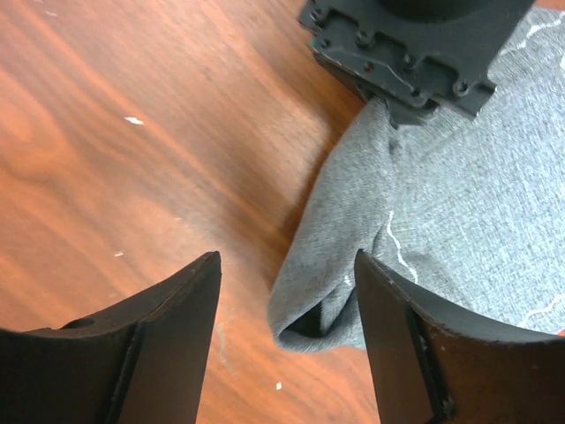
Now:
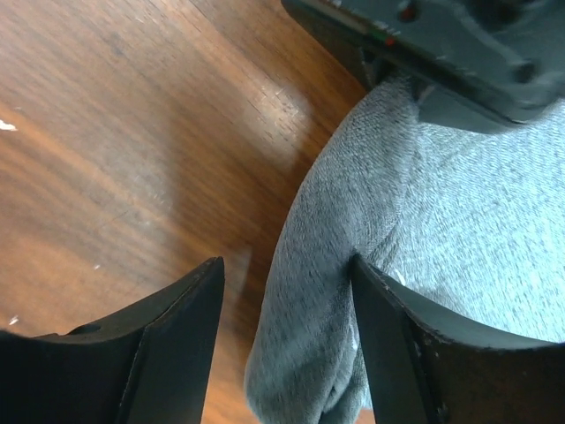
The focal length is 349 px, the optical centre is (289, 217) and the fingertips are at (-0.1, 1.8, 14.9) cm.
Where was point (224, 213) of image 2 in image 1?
[267, 186]
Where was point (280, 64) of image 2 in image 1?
[308, 87]
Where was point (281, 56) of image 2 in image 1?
[309, 83]
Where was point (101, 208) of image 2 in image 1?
[186, 177]
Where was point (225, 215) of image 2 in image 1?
[267, 187]
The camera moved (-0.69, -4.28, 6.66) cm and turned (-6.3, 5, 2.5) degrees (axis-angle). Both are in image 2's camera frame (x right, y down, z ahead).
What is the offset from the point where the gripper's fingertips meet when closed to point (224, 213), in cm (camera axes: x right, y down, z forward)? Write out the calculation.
Match in image 1: (267, 186)
Lens distortion: small
With the camera's turn undone = (267, 186) rotated by (6.3, -5, -2.5) degrees = (233, 148)
Shift in y = 148 - 213 = -65 px
Pixels from centre = 148 - 217 = -69 px
Depth = (focal length * move down - pixels from centre * move ahead) / shift = (349 * (-4.28) - (-69) * 6.66) / (-65) = (-1493.72 - (-459.54)) / (-65) = -1034.18 / (-65) = 15.9 cm
Right of the camera = (x - centre x) * depth / focal length = (224 - 289) * 15.9 / 349 = -3.0 cm
Down from the camera = (y - centre y) * depth / focal length = (213 - 217) * 15.9 / 349 = -0.2 cm
Offset = (right, down, depth) - fingertips = (-3.0, -0.2, 15.9) - (-0.1, 1.8, 14.9) = (-2.9, -2.0, 1.0) cm
Between the fingers? no
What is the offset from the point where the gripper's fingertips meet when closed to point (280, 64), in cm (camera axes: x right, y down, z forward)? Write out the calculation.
Match in image 1: (308, 87)
Lens distortion: small
With the camera's turn undone = (308, 87) rotated by (6.3, -5, -2.5) degrees = (271, 41)
Shift in y = 41 - 64 = -23 px
Pixels from centre = 41 - 217 = -176 px
Depth = (focal length * move down - pixels from centre * move ahead) / shift = (349 * (-4.28) - (-176) * 6.66) / (-23) = (-1493.72 - (-1172.16)) / (-23) = -321.56 / (-23) = 14.0 cm
Right of the camera = (x - centre x) * depth / focal length = (280 - 289) * 14.0 / 349 = -0.4 cm
Down from the camera = (y - centre y) * depth / focal length = (64 - 217) * 14.0 / 349 = -6.1 cm
Offset = (right, down, depth) - fingertips = (-0.4, -6.1, 14.0) - (-0.1, 1.8, 14.9) = (-0.3, -7.9, -0.9) cm
Between the fingers? no
